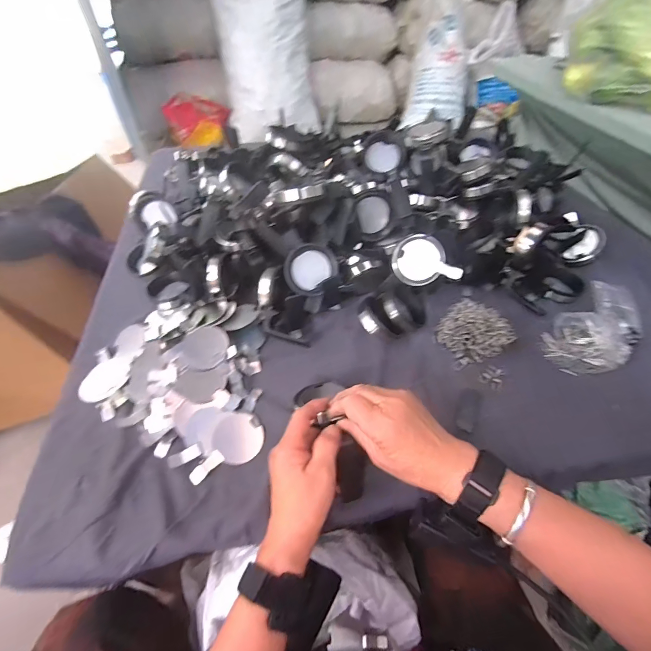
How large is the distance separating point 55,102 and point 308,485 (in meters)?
2.446

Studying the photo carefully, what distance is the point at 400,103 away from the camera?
7.424 ft

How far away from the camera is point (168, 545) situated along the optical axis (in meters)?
0.332

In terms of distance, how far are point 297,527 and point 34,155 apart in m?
2.291

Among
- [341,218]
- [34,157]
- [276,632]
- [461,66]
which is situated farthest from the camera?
[461,66]

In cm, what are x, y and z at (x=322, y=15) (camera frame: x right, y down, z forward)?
(-1.9, -179.9, 202.8)

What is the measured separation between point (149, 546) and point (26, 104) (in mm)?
2335

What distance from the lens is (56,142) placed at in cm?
182.4

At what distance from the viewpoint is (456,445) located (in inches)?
12.53

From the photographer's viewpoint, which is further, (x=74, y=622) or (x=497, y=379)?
(x=497, y=379)

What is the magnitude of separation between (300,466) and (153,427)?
0.631 ft

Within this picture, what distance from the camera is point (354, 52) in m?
2.160

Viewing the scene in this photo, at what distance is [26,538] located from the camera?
32.8cm

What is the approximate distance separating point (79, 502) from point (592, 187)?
109.2cm

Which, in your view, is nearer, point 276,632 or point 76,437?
point 276,632

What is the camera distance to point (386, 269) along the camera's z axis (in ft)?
1.741

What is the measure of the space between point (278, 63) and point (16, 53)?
1299mm

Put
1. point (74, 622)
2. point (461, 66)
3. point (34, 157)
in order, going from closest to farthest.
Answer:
point (74, 622) < point (34, 157) < point (461, 66)

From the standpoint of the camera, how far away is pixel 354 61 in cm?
208.4

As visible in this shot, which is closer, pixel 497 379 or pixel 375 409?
pixel 375 409

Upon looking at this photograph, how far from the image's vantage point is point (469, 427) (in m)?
0.413

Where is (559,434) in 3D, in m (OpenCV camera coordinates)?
(0.278, 0.129, 0.415)

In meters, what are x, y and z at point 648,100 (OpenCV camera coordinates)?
(0.525, -0.365, 0.568)
